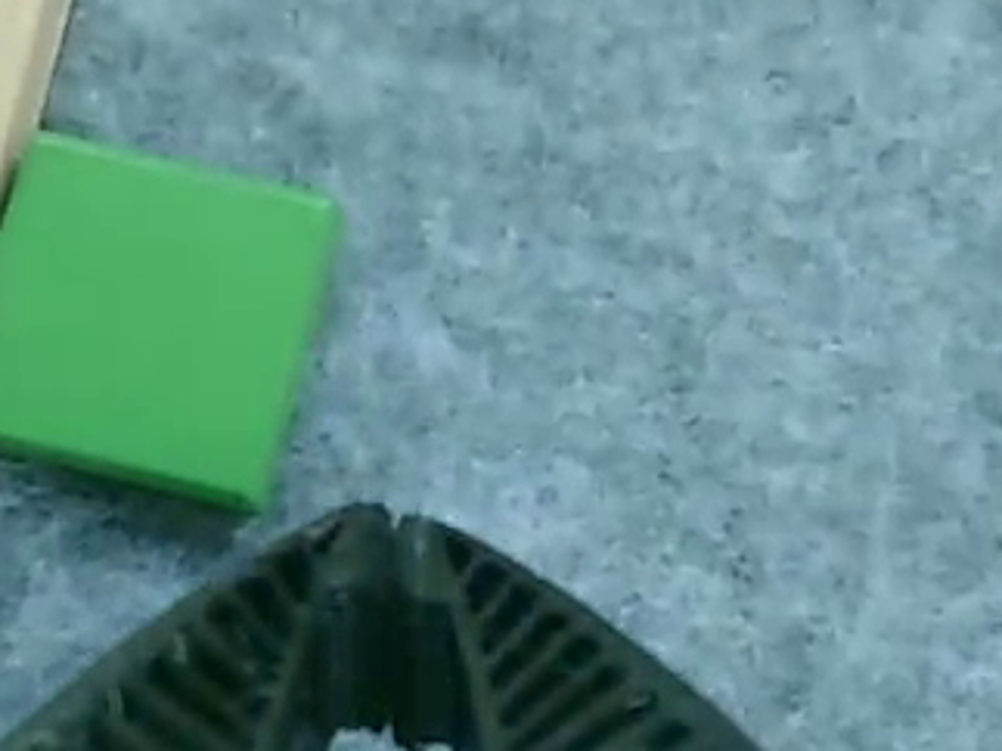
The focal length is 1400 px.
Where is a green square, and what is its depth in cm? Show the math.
Location: (144, 314)
Edges: (104, 476), (179, 162)
Size in pixels = sqrt((179 - 104)^2 + (476 - 162)^2) = 323 px
True size ≈ 3.5 cm
Distance from the camera = focal length * true size / size in pixels = 1400 * 3.5 / 323 = 15.2 cm
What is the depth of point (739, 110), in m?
0.17
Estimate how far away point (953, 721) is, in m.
0.15
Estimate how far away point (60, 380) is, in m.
0.15
